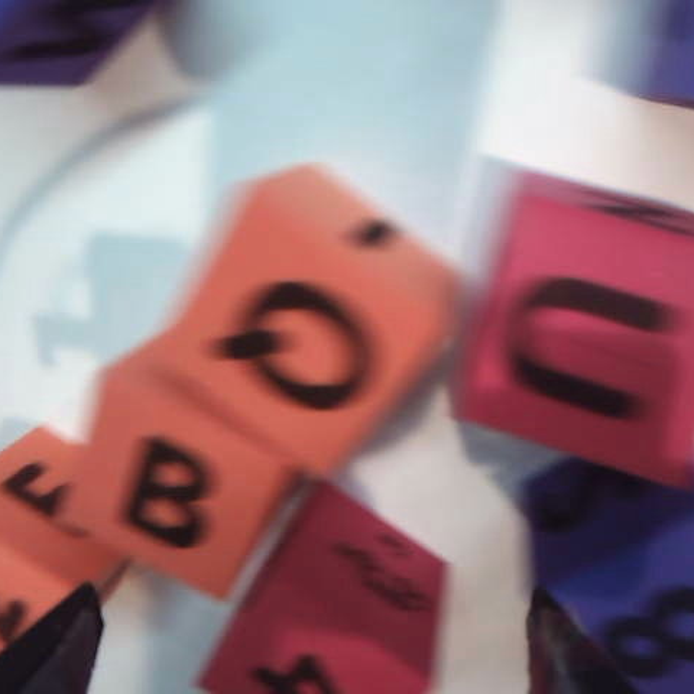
How far from the tips of my gripper is the red cube near 609,340 in centimeters? A rough figure will do. Tell me briefly. Answer: The red cube near 609,340 is 8cm away.
